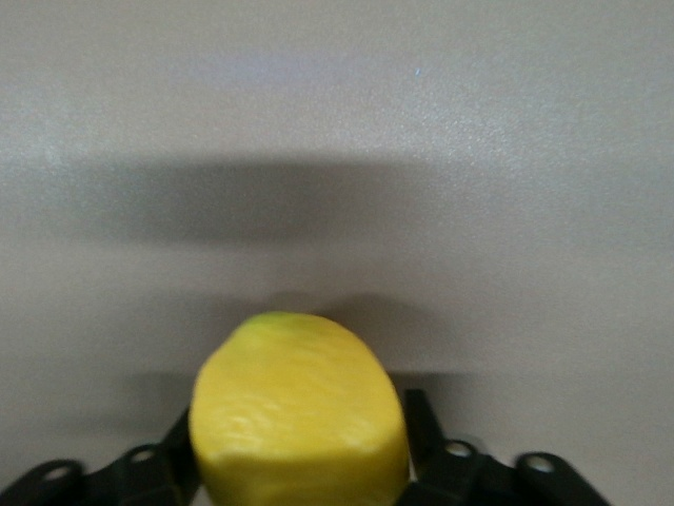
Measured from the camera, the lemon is 10.6 centimetres away.
